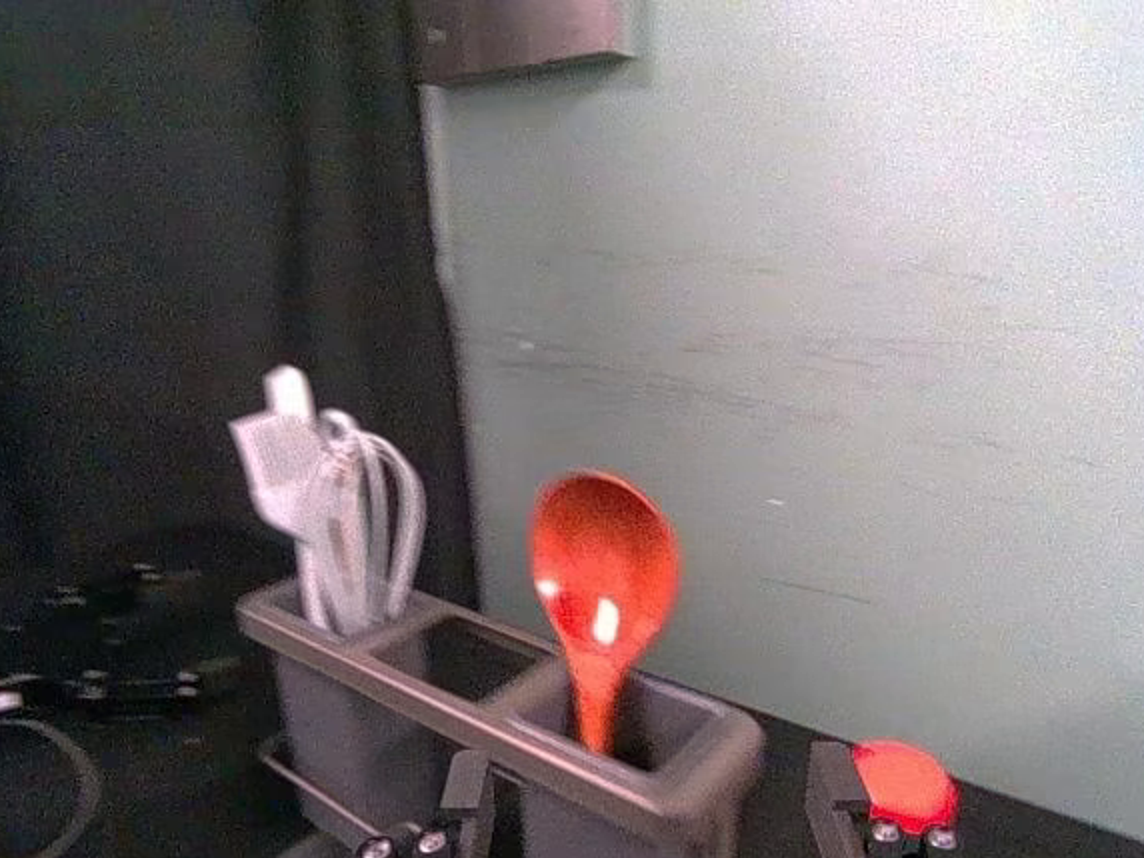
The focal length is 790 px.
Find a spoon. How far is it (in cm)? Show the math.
Location: (605, 545)
Edge pixels: (547, 613), (669, 613)
Apparent size = 669 - 547 = 122 px
True size ≈ 4.6 cm
Distance from the camera = focal length * true size / apparent size = 790 * 4.6 / 122 = 29.8 cm
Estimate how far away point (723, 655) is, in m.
0.925
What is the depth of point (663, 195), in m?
0.799
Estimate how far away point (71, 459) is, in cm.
78.0
